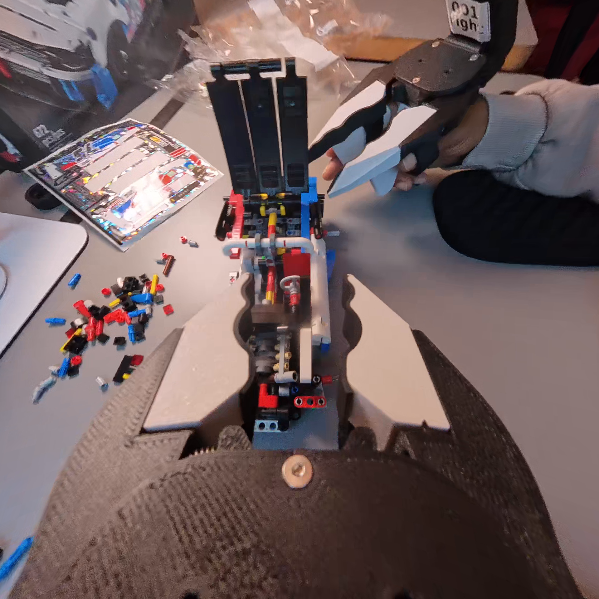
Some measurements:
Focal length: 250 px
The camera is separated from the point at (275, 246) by 197 millimeters.
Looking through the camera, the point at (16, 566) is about 167 millimeters away.
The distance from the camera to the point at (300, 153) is 193 millimeters.
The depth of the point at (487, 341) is 226 millimeters.
